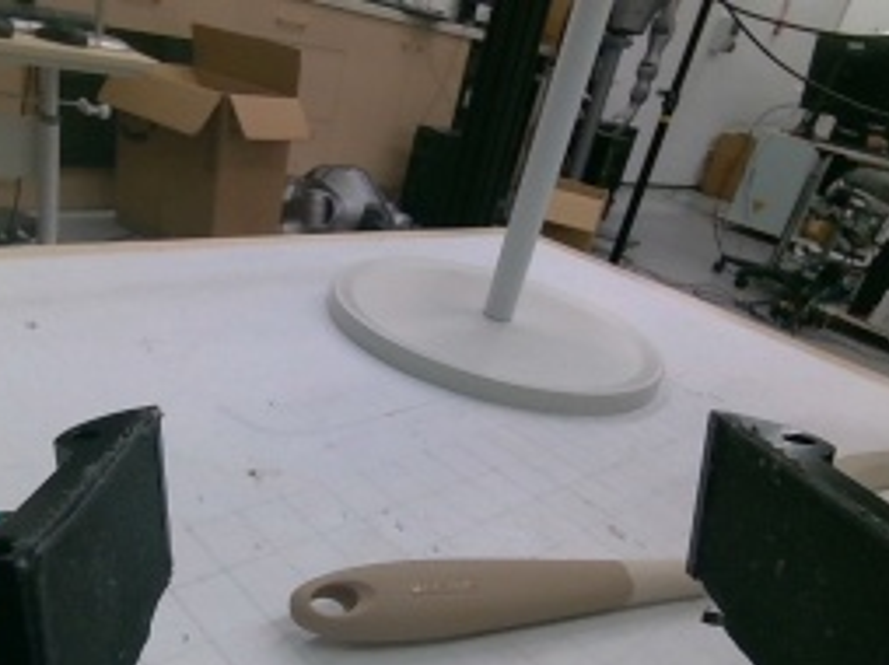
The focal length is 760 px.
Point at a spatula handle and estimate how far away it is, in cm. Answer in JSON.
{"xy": [456, 596], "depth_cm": 22.8}
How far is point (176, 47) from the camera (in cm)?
250.0
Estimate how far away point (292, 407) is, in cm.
34.3
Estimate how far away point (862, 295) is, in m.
3.11
